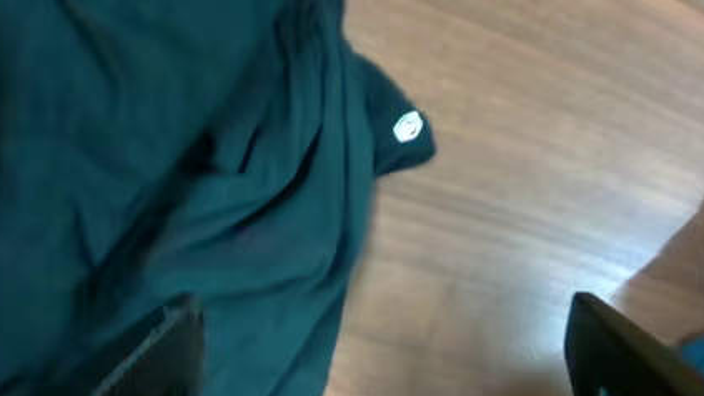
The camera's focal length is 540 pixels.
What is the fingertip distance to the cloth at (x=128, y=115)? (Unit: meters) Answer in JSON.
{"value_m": 0.172}
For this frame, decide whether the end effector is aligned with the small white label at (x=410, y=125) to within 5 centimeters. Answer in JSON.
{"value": false}
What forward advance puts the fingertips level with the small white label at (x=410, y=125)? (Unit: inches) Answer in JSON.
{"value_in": 9.8}
